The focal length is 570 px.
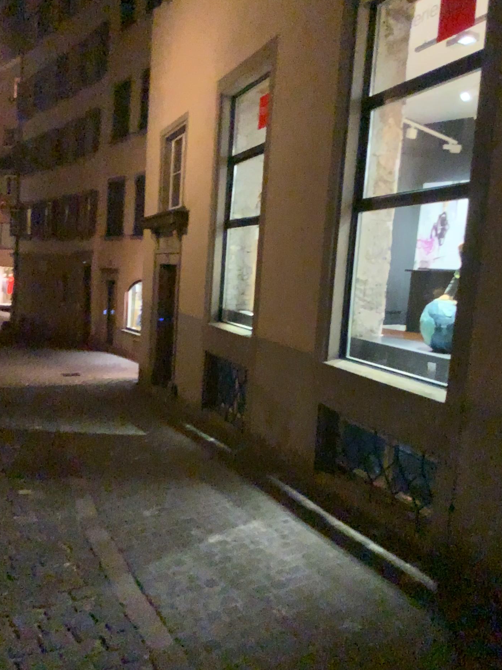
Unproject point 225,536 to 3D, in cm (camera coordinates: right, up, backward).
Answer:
(-18, -142, -402)

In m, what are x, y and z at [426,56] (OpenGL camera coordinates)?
(1.27, 2.02, -4.11)

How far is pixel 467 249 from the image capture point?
135 inches

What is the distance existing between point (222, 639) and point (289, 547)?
1135mm

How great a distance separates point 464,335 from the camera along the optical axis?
3.49 m

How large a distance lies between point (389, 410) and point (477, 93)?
2178 millimetres

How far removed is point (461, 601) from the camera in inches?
127

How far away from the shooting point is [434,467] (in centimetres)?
376

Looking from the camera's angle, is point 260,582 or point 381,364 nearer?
point 260,582

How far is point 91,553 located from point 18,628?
890mm

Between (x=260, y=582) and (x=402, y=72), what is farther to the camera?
(x=402, y=72)

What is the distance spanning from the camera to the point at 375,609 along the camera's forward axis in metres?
3.12

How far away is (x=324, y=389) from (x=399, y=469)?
1.04 metres

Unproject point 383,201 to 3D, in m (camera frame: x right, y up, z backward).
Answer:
(1.04, 1.05, -4.45)

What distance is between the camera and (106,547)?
376cm

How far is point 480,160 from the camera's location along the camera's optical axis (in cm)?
333

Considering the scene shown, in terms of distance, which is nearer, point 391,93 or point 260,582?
point 260,582

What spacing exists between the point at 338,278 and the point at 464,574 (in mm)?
2508

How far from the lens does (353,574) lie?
3503 millimetres

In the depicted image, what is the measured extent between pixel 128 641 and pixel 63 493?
212cm

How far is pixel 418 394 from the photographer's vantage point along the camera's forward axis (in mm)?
3898
